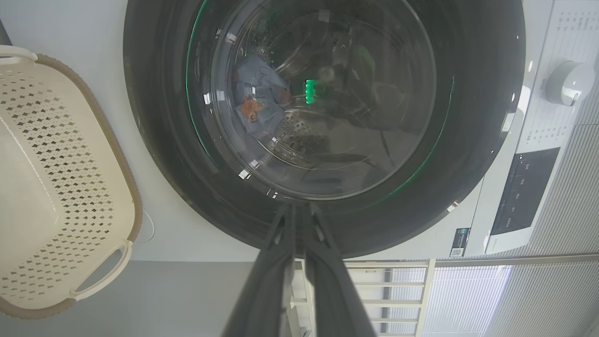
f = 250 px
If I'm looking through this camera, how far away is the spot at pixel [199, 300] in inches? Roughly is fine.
33 inches
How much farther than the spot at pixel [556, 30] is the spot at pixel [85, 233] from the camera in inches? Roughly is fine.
4 inches
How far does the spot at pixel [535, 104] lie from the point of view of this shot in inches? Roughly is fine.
13 inches
